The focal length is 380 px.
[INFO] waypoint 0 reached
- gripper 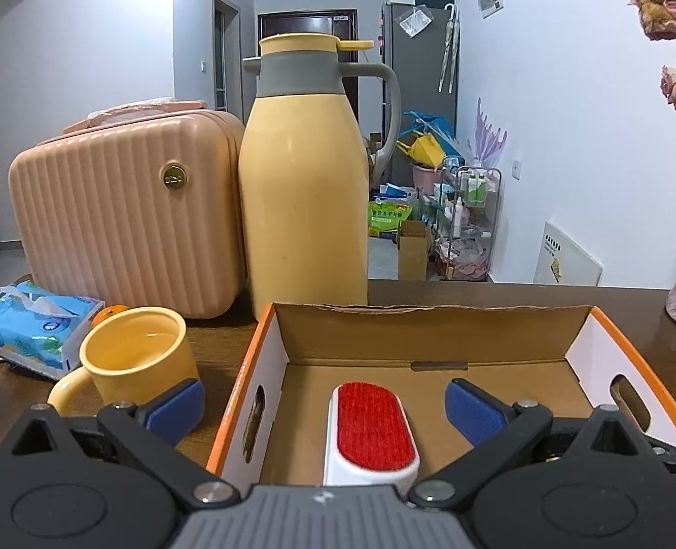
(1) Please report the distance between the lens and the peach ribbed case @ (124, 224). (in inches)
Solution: 14.0 inches
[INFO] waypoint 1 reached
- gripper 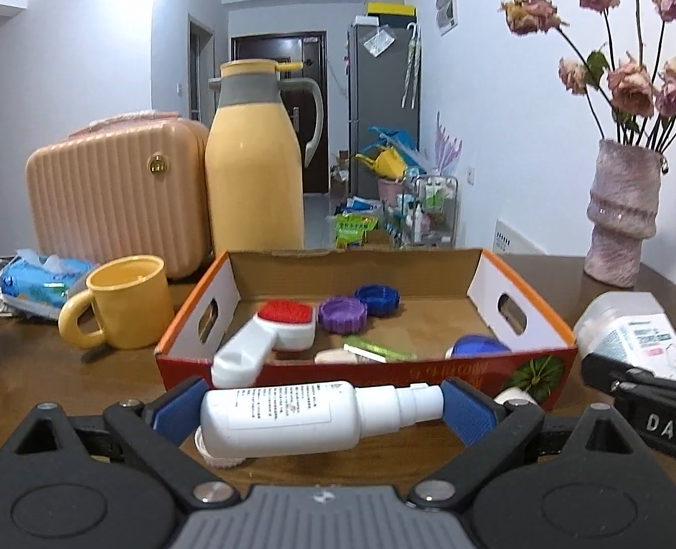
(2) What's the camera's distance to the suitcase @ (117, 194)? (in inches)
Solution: 18.0 inches
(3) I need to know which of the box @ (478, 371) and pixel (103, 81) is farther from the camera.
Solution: pixel (103, 81)
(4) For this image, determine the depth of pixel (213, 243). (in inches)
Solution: 20.5 inches
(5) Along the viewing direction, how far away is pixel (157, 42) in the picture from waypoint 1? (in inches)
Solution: 86.9 inches
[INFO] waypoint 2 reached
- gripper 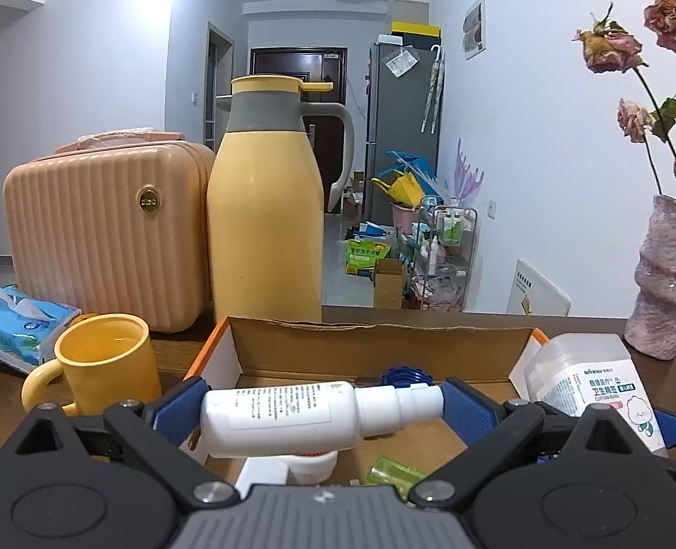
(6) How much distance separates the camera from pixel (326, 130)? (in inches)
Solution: 166.5 inches
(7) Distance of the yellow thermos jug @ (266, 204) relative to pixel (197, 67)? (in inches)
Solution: 121.3 inches
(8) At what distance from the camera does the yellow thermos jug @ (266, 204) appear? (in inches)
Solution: 15.2 inches
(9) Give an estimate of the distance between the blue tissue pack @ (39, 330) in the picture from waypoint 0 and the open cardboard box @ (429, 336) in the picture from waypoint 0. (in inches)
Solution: 15.3 inches
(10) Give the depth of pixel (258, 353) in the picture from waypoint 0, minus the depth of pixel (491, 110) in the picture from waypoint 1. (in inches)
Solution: -48.1 inches
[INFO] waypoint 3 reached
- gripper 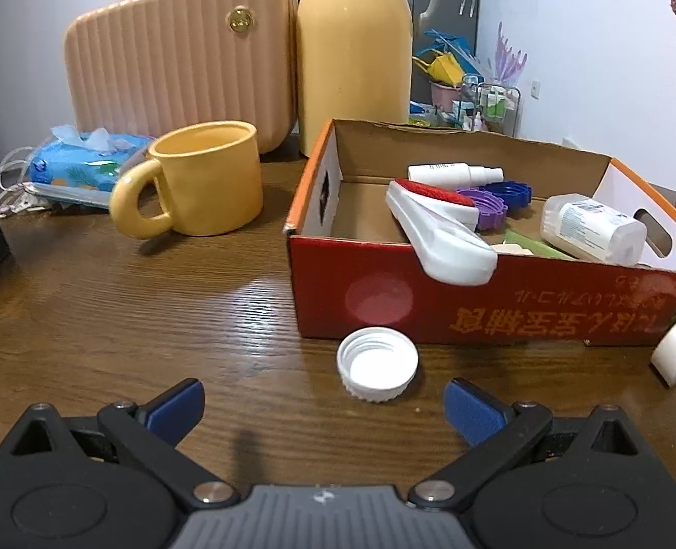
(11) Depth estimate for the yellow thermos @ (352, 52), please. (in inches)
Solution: 14.1 inches
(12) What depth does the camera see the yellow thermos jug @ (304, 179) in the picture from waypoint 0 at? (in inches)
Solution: 13.6 inches
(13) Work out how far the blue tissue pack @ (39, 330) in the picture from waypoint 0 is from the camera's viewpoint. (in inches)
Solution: 11.5 inches
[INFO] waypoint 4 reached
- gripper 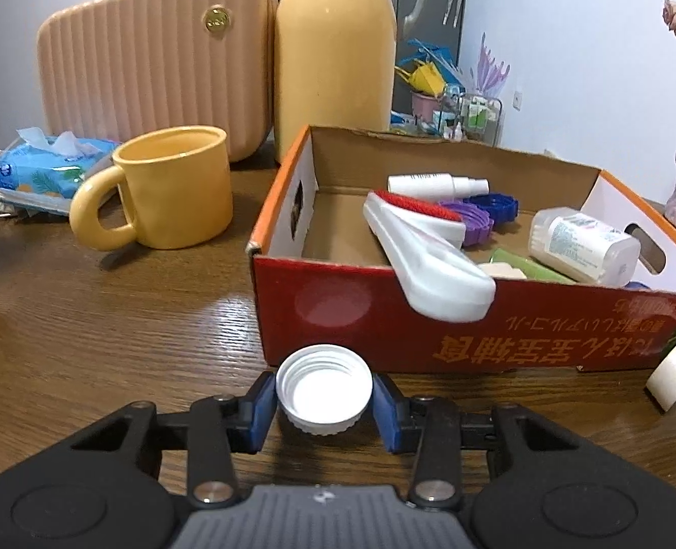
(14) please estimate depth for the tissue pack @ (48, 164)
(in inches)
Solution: 11.1 inches
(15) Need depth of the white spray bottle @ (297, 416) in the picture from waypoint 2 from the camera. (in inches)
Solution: 5.0 inches
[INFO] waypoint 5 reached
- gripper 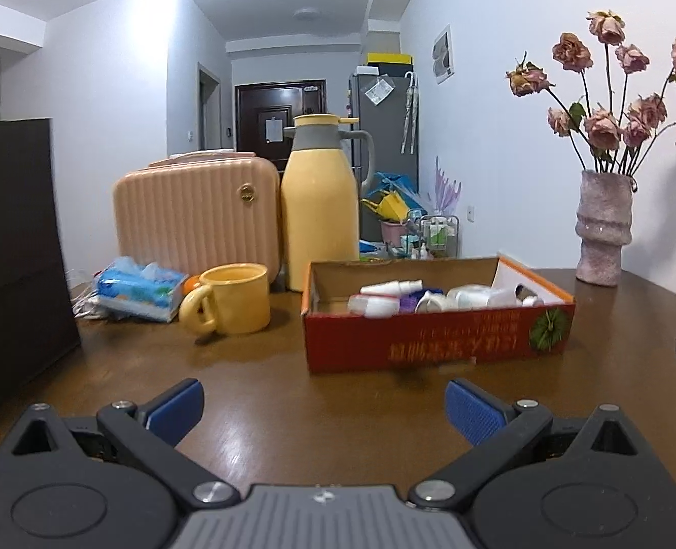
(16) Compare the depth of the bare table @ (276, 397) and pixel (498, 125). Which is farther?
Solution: pixel (498, 125)
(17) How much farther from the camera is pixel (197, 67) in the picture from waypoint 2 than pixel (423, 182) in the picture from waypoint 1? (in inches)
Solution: 30.6 inches
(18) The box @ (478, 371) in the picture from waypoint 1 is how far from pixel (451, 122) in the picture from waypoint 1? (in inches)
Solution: 82.8 inches
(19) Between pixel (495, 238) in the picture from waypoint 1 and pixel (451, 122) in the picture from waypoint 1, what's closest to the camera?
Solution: pixel (495, 238) in the picture from waypoint 1
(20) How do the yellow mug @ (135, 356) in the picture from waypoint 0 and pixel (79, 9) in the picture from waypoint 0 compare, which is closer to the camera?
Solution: the yellow mug @ (135, 356) in the picture from waypoint 0
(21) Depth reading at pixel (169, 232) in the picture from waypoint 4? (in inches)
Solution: 10.6 inches
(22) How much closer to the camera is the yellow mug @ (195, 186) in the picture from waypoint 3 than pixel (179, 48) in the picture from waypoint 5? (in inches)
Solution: 90.0 inches
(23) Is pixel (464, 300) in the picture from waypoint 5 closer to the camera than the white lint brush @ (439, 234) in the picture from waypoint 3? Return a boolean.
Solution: false
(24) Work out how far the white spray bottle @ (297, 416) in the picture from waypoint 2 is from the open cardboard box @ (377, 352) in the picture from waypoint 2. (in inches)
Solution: 9.9 inches
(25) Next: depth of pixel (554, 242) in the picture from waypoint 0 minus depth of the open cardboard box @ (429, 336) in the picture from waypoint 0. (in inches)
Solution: 35.7 inches
